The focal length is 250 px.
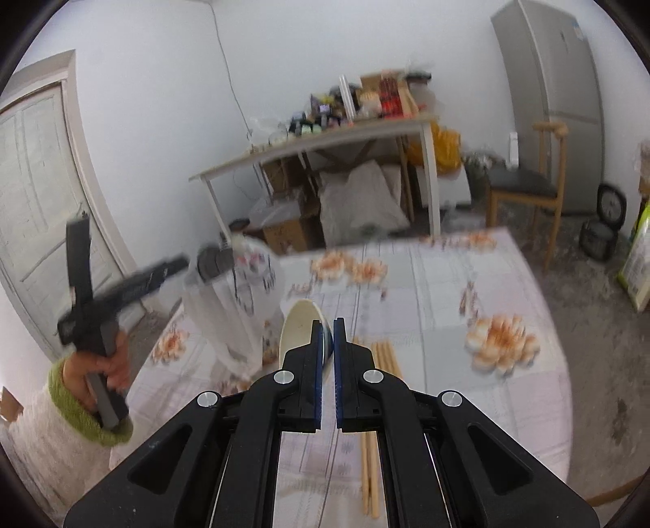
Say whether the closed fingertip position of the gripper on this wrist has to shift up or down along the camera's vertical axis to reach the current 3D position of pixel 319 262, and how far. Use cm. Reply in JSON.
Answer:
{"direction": "up", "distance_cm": 4.7}

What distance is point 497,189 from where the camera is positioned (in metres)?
0.832

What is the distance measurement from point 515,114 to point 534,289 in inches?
77.68

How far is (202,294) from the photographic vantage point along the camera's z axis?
0.239 m

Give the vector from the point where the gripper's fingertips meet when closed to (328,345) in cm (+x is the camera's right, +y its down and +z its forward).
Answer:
(-0.3, -0.1, -1.9)

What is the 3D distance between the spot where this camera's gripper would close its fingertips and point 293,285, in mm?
369

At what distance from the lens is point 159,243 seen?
1.383m

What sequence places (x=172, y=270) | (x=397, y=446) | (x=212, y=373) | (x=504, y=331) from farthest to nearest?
(x=212, y=373)
(x=504, y=331)
(x=172, y=270)
(x=397, y=446)

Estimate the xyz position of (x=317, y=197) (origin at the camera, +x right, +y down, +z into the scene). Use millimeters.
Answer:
(-90, -425, 1488)

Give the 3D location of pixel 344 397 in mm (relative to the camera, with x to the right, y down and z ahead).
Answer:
(4, 42, 72)

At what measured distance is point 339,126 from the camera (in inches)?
51.81

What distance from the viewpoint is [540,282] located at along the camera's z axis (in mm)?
872

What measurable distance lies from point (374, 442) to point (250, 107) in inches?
104.88

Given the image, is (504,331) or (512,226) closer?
(504,331)

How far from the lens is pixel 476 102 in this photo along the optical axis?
1.449 meters

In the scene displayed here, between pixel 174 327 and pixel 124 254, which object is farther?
pixel 124 254

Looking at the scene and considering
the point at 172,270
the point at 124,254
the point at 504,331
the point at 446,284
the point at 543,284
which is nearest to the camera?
the point at 172,270

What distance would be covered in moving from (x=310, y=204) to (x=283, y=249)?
11.95 inches

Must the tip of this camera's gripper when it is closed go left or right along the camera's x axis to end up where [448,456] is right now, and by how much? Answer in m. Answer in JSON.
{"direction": "right", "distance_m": 0.030}

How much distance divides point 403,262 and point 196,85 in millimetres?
2290

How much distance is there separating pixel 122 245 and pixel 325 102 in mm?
1702

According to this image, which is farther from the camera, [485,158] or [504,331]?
[485,158]

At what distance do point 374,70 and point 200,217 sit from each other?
1845mm

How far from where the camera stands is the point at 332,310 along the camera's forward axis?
40.5cm

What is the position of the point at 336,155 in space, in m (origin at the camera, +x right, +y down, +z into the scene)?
(0.032, -0.896, 1.864)

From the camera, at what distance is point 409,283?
412 millimetres

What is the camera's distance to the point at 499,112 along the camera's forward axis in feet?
4.655
